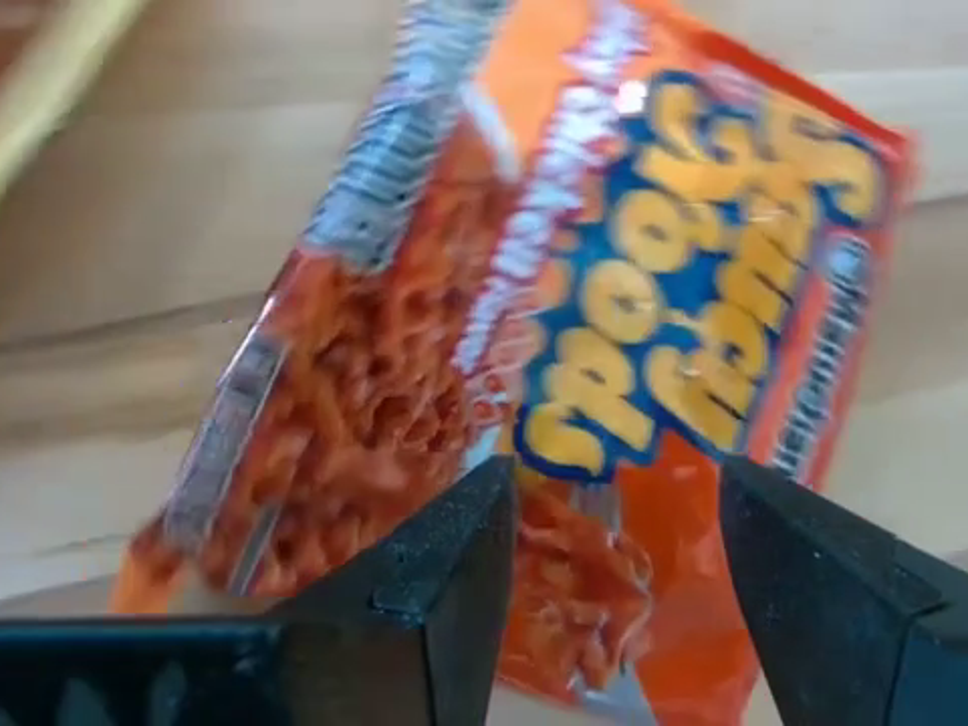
fingertips to the red noodle packet near x=575, y=321, full move in tool frame pls
(in centimetres) Answer: left by 0.8, up by 2.6 and forward by 0.7
